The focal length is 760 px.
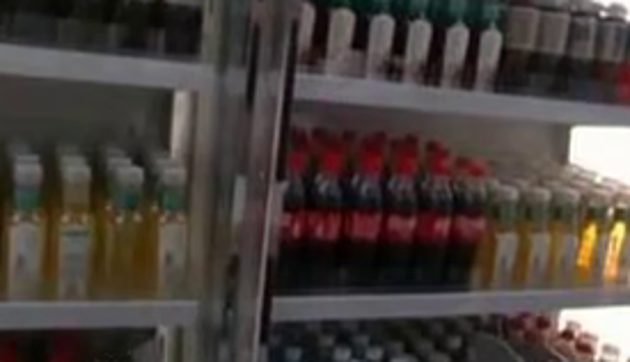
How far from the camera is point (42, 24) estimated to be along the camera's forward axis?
3.491 ft

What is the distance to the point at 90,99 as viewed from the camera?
136.9 cm

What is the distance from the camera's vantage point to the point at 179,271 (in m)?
1.15

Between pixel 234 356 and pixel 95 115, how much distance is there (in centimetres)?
55.5

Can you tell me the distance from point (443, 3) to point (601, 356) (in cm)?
81.0

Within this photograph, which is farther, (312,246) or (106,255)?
(312,246)

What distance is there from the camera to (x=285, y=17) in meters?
1.03

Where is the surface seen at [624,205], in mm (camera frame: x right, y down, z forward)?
(611, 47, 1528)

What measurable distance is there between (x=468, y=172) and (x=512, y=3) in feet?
1.05

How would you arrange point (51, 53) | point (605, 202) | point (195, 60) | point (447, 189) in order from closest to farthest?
point (51, 53) → point (195, 60) → point (447, 189) → point (605, 202)

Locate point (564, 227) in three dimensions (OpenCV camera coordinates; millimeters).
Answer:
(472, 88, 1459)

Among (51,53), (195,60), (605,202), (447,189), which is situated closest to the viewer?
(51,53)

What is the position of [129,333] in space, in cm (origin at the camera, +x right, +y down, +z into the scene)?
(-32.9, 26.8, 132.7)

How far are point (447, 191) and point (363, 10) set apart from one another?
346 millimetres

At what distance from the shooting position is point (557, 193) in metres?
1.47

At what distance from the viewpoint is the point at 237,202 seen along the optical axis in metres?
1.07

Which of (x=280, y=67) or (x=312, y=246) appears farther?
(x=312, y=246)

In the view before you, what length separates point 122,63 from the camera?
1061 millimetres

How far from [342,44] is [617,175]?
902 mm

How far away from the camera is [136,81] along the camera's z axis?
3.560ft

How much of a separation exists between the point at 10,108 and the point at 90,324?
0.45 meters

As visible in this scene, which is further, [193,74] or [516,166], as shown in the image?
[516,166]

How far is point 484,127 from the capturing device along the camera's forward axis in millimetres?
1773
